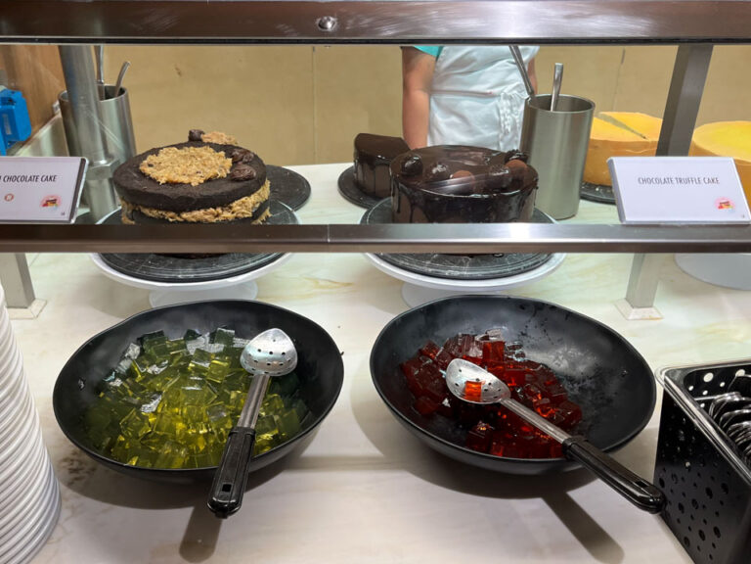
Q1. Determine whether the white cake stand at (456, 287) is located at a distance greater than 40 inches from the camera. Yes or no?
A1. yes

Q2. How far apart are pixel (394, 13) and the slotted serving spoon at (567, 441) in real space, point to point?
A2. 0.552 meters

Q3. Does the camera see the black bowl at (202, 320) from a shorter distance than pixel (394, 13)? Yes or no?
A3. no

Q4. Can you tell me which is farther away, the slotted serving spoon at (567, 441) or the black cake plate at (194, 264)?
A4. the black cake plate

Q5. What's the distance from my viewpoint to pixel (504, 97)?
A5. 1.277 meters

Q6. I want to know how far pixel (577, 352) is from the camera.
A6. 1.322 meters

